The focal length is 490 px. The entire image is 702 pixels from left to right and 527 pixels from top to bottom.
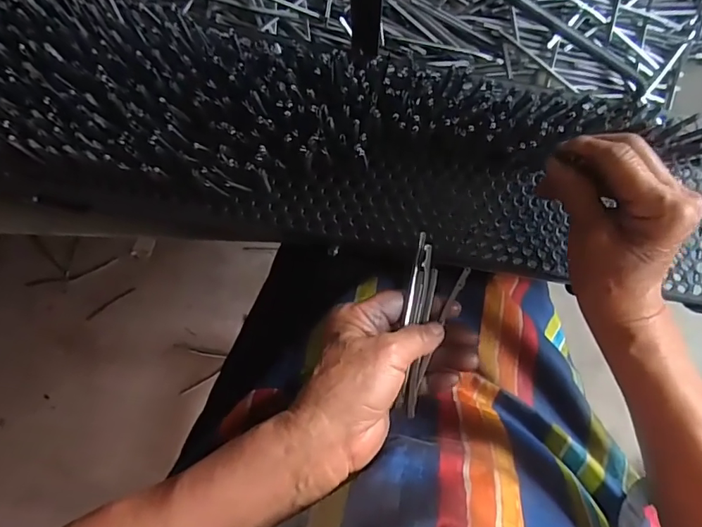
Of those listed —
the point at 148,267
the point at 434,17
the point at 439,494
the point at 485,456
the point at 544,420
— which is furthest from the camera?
the point at 148,267

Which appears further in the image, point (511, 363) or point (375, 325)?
point (511, 363)

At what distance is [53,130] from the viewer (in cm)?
33.4

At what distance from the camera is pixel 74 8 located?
0.33 meters

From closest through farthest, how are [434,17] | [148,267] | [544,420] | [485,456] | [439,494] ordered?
[439,494]
[485,456]
[544,420]
[434,17]
[148,267]

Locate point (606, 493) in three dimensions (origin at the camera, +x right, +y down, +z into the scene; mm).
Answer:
(204, 182, 378)

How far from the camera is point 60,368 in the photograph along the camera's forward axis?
38.56 inches

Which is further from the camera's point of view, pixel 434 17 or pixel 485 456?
pixel 434 17

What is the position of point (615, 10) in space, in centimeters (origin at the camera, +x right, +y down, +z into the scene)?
(24.5, -23.3, 42.4)

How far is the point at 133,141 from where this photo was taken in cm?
33.6

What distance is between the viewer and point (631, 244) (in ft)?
0.86

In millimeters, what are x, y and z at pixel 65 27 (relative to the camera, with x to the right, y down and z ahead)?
(-184, -155, 334)

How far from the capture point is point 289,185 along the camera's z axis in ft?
1.20

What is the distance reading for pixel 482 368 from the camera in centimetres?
42.9

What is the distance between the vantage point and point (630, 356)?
286mm

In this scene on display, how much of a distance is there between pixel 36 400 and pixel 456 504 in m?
0.96

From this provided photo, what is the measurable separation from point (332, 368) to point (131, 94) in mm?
221

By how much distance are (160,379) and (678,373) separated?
893 mm

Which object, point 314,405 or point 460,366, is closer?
point 314,405

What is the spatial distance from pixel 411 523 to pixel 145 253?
86.0 centimetres

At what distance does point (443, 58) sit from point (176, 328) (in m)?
0.74

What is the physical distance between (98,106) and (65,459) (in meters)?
0.85

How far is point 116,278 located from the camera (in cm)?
98.6
